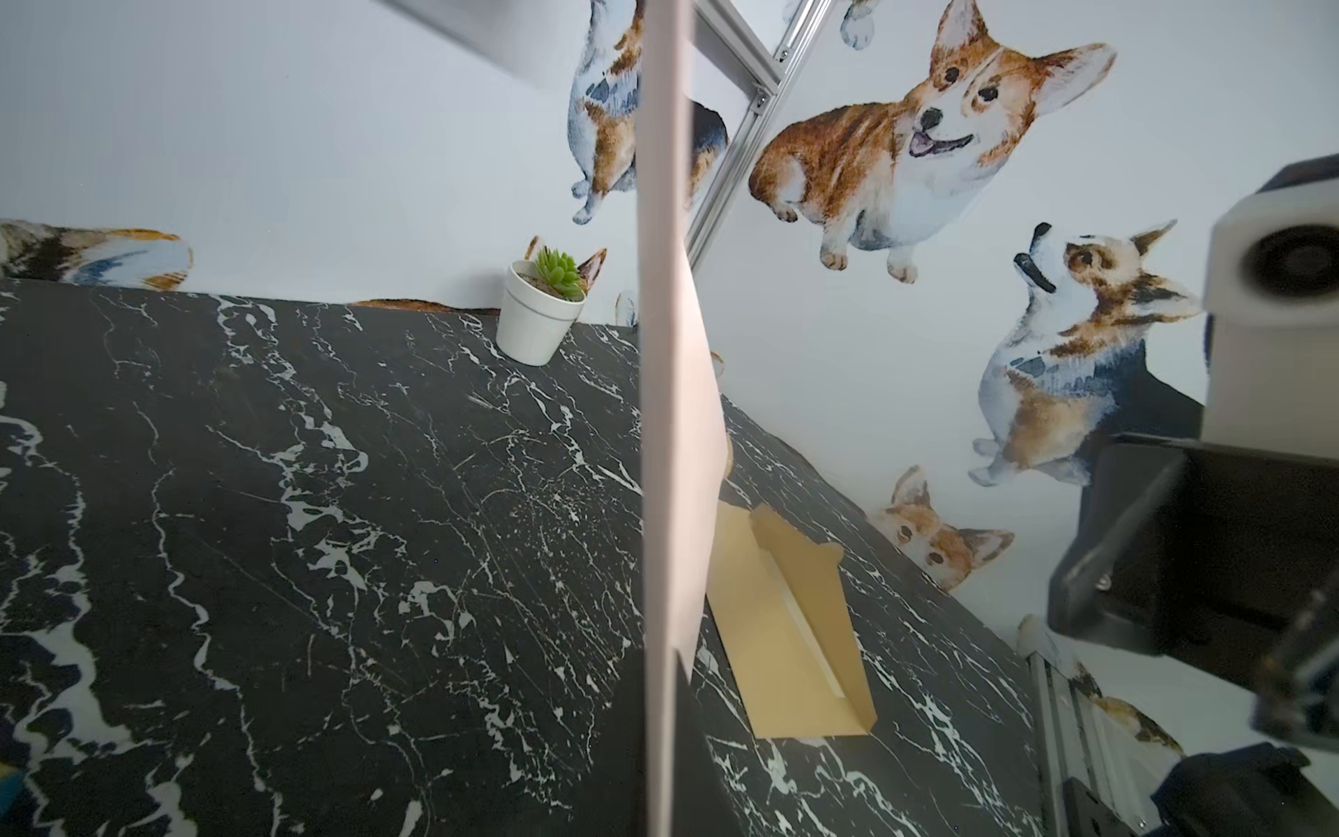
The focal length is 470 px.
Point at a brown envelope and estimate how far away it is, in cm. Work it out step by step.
Pixel: (774, 579)
Edge pixels: (761, 506), (808, 736)
Size in the image = √((808 − 761)² + (736 − 506)²) = 235 px
Real size ≈ 20.4 cm
Distance from the camera = focal length × real size / size in the image = 470 × 20.4 / 235 = 40.8 cm
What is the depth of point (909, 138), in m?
0.640
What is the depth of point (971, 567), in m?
0.638
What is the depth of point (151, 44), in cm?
30.6
